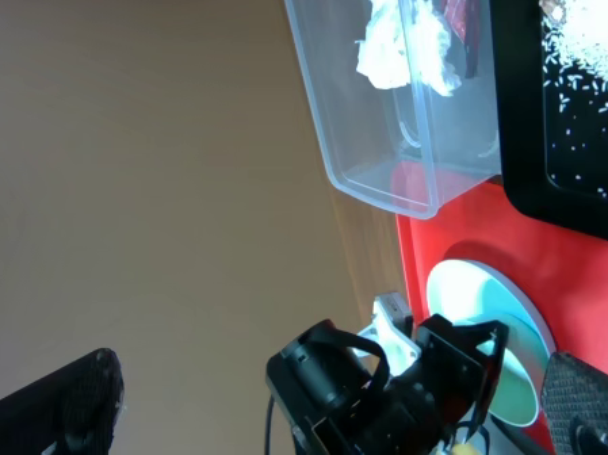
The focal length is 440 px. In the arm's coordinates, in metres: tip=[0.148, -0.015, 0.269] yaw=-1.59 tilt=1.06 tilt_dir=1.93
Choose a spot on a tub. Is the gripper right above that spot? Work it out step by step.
Tub: at (375, 117)
Going straight down, the gripper lands: right of the picture
Gap right in the picture ≈ -0.312 m
Gap up in the picture ≈ -0.179 m
Picture right, in the arm's axes = (cos(yaw), sin(yaw)) = (cos(-1.59), sin(-1.59)) = (-0.019, -1.000)
Picture up, in the arm's axes = (-sin(yaw), cos(yaw)) = (1.000, -0.019)
Move = gap right × picture right + gap up × picture up = -0.312 × (-0.019, -1.000) + (-0.179) × (1.000, -0.019) = (-0.173, 0.315) m
New position = tip + move = (0.148, -0.015) + (-0.173, 0.315) = (-0.025, 0.300) m
Distance to move = √((-0.173)² + 0.315²) = 0.359 m
Lined up (within 0.02 m)? 0.359 ≥ 0.02, so no
